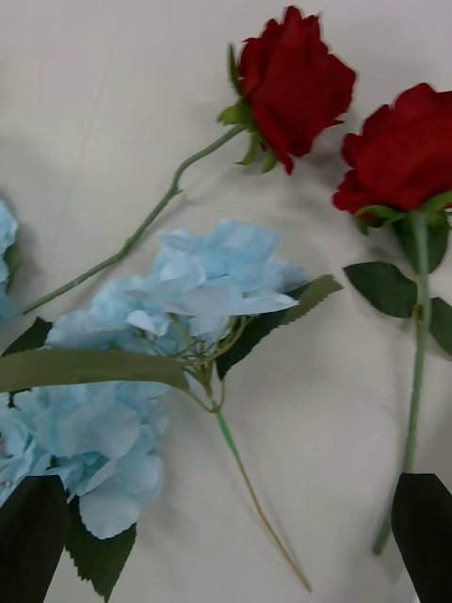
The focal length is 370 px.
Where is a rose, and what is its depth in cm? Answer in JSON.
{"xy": [289, 82], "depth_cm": 20.8}
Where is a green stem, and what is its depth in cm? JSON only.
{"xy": [174, 189], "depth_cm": 29.2}
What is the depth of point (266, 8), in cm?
27.5
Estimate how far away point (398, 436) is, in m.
0.263
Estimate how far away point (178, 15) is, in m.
0.293
